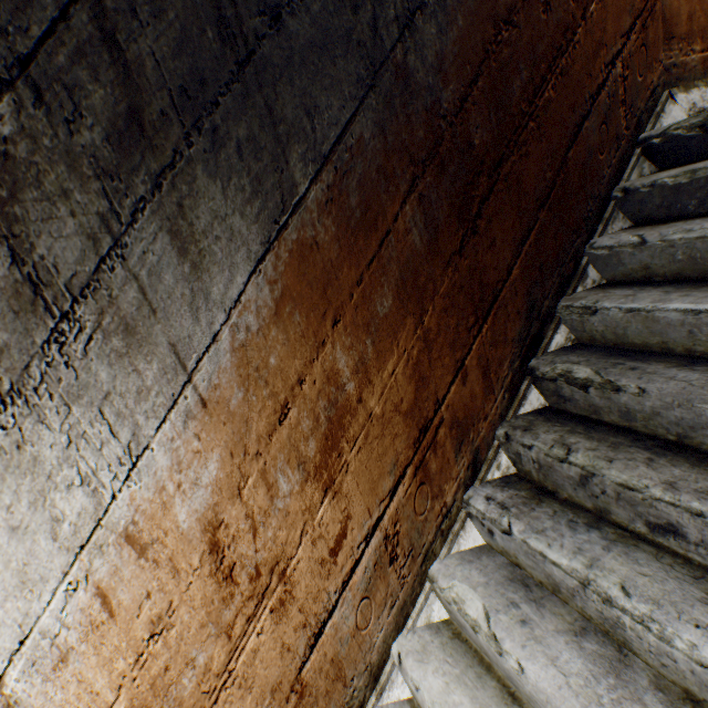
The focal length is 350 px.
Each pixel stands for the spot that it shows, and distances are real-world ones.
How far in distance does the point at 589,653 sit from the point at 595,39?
2.19 m

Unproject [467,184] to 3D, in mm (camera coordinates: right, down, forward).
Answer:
(392, -586, 1223)

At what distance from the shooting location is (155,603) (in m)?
0.92

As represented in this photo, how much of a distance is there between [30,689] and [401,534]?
1.04 m

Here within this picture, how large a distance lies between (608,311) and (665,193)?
1.94 ft

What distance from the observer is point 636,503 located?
104cm

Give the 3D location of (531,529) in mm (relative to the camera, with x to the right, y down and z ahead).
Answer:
(601, 593, 1197)

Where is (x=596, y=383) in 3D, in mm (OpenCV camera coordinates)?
(871, 105, 1271)

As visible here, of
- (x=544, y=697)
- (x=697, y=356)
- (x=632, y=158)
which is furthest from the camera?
(x=632, y=158)

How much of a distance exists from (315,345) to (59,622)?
894 millimetres

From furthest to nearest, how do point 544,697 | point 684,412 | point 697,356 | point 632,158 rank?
point 632,158
point 697,356
point 684,412
point 544,697

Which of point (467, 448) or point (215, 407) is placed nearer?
point (215, 407)

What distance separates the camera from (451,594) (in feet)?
4.22

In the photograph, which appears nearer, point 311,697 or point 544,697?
point 544,697

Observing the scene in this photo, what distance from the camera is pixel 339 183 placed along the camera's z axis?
100 cm

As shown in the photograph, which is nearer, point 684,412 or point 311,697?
point 684,412

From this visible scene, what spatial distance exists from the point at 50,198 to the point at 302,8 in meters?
0.76

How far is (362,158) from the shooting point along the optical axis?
1025mm

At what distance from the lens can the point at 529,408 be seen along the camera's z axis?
1.49 metres

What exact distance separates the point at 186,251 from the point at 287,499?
74cm

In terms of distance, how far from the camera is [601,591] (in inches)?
38.8

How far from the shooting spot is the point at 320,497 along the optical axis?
1115 mm

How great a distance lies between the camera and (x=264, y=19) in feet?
2.81
